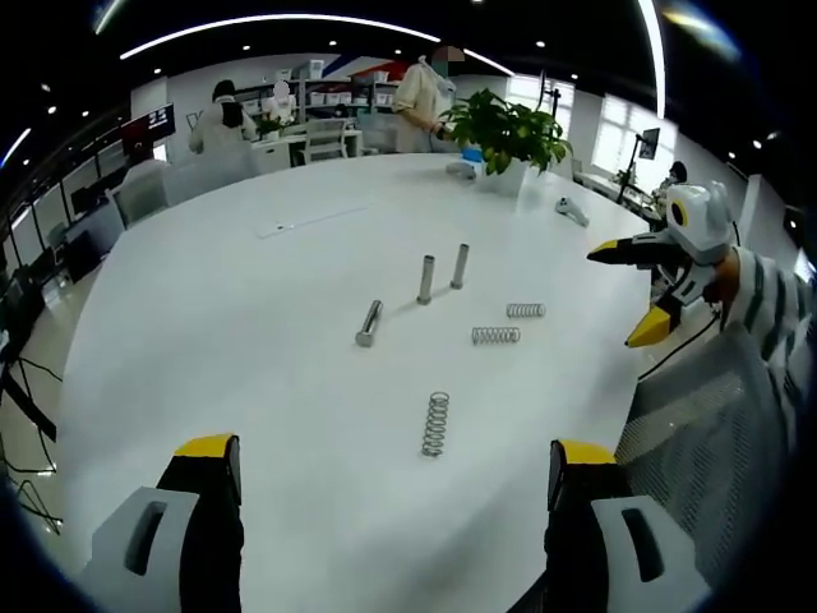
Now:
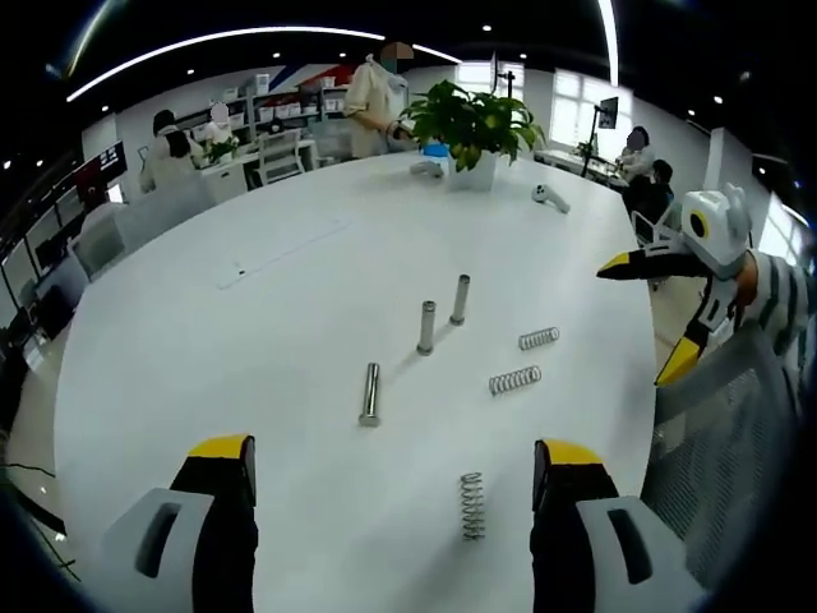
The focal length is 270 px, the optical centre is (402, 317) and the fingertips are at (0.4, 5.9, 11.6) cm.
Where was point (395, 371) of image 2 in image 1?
[394, 313]
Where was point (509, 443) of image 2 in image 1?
[482, 383]
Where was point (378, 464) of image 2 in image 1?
[364, 374]
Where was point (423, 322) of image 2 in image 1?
[423, 275]
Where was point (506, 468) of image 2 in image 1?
[474, 401]
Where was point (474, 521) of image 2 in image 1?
[436, 440]
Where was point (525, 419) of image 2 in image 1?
[501, 369]
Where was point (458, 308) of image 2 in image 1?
[458, 273]
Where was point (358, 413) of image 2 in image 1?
[356, 332]
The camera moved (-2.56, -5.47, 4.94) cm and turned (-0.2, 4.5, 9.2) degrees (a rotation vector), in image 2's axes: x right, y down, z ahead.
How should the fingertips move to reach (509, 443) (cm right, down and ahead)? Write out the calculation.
Match in image 1: (482, 383)
Lens distortion: too large to triangulate
Estimated depth ≈ 19.1 cm
Right of the camera ≈ 8.8 cm
Down from the camera ≈ 10.3 cm
From the fingertips = (right, down, depth) − fingertips = (8.8, 10.3, 19.1) − (0.4, 5.9, 11.6) = (8.4, 4.4, 7.5) cm
Is that point where the fingertips would close? no
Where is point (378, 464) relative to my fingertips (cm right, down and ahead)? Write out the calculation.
Match in image 1: (364, 374)
Lens distortion: too large to triangulate
Estimated depth ≈ 18.3 cm
Right of the camera ≈ -1.8 cm
Down from the camera ≈ 11.1 cm
From the fingertips = (right, down, depth) − fingertips = (-1.8, 11.1, 18.3) − (0.4, 5.9, 11.6) = (-2.2, 5.2, 6.7) cm
Is that point where the fingertips would close? no
